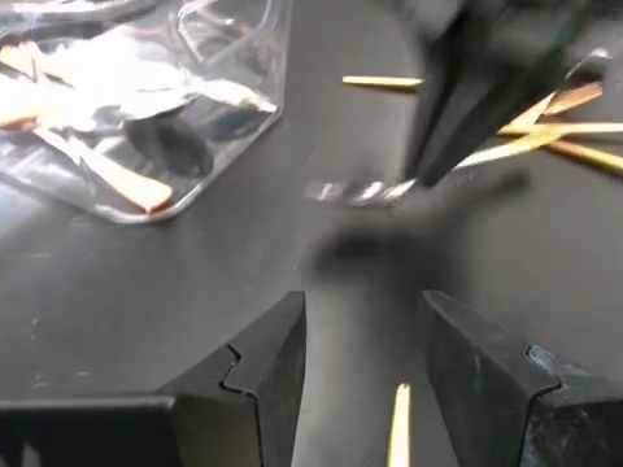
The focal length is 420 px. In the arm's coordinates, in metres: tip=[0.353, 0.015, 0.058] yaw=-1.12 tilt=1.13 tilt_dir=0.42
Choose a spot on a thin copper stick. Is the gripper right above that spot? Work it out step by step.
Thin copper stick: pixel (400, 424)
Where the gripper would land: (343, 407)
Gap right in the image ≈ 0.020 m
Gap up in the image ≈ -0.006 m
Image right, in the arm's axes = (cos(yaw), sin(yaw)) = (cos(-1.12), sin(-1.12)) = (0.436, -0.900)
Image up, in the arm's axes = (-sin(yaw), cos(yaw)) = (0.900, 0.436)
Move = gap right × image right + gap up × image up = 0.020 × (0.436, -0.900) + (-0.006) × (0.900, 0.436) = (0.003, -0.021) m
New position = tip + move = (0.353, 0.015) + (0.003, -0.021) = (0.356, -0.006) m
Length of the move = √(0.003² + (-0.021)²) = 0.021 m
Lined up (within 0.02 m)? 0.021 ≥ 0.02, so no
